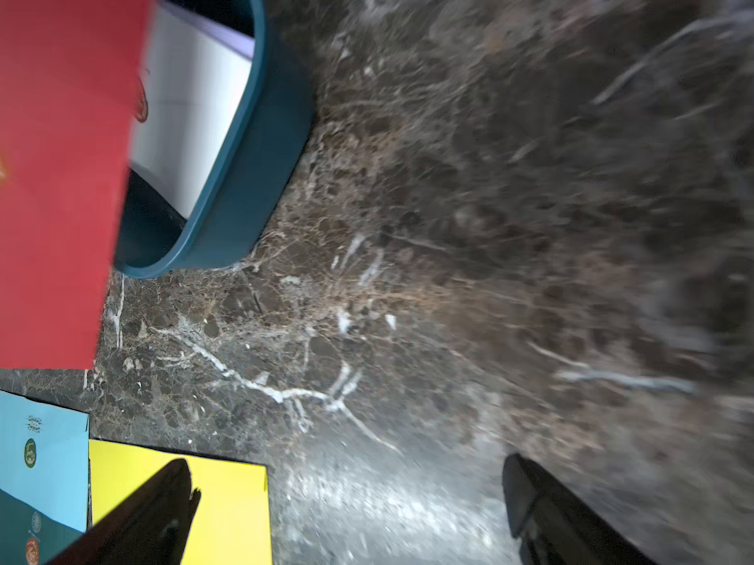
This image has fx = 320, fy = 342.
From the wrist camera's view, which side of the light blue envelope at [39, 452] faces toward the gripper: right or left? right
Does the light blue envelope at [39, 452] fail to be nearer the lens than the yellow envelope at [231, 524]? yes
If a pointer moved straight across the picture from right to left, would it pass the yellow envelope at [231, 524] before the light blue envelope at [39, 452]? yes
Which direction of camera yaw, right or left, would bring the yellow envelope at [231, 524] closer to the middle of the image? left
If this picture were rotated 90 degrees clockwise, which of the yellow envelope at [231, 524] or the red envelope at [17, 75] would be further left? the yellow envelope
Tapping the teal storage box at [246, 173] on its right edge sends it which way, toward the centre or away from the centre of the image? away from the centre
